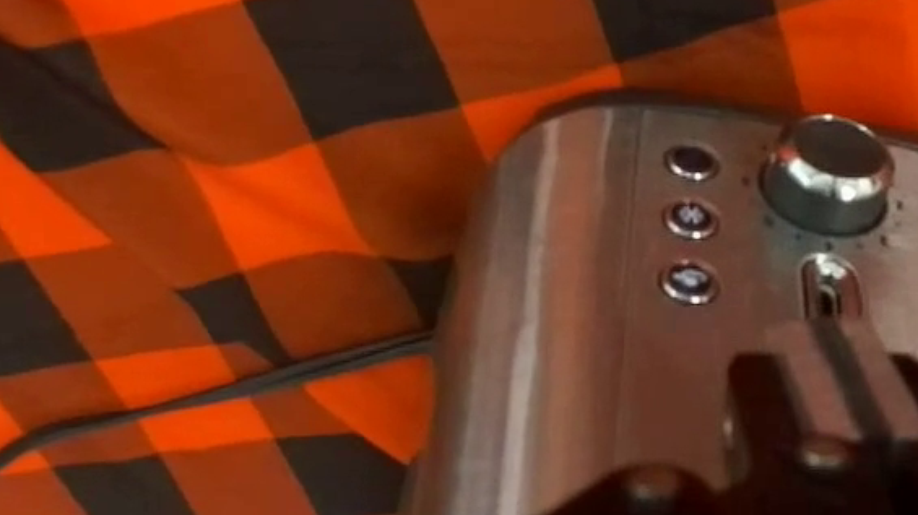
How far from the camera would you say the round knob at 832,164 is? Approximately 24.0 cm.
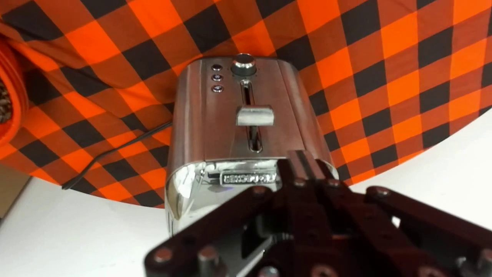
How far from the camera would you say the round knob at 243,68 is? Approximately 28.5 cm.
